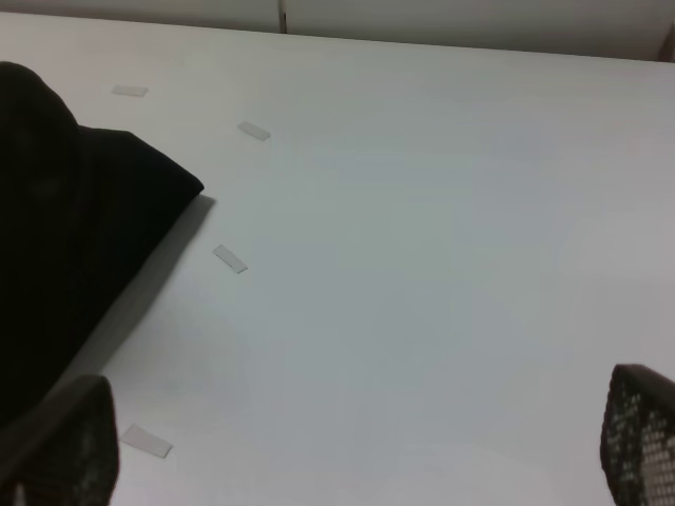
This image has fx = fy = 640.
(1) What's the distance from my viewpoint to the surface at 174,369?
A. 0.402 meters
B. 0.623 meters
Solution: A. 0.402 meters
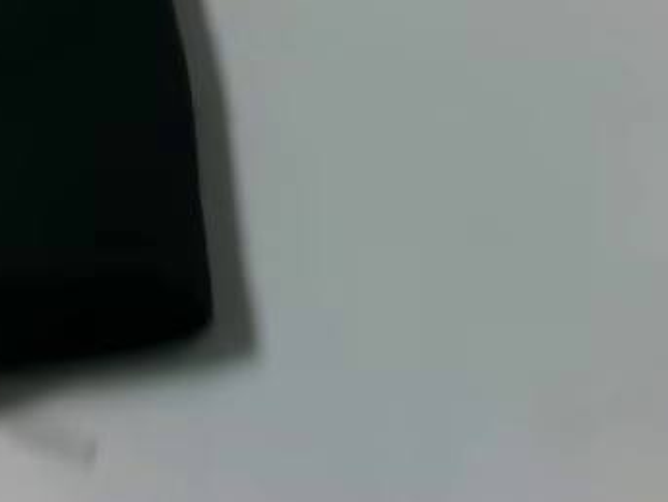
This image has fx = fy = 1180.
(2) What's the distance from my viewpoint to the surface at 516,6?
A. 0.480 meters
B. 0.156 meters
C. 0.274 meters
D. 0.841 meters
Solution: A. 0.480 meters
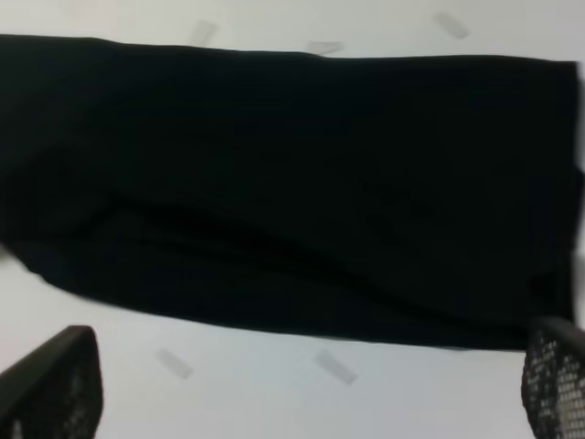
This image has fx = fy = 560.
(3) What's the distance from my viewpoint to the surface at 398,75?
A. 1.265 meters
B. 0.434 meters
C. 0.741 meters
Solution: B. 0.434 meters
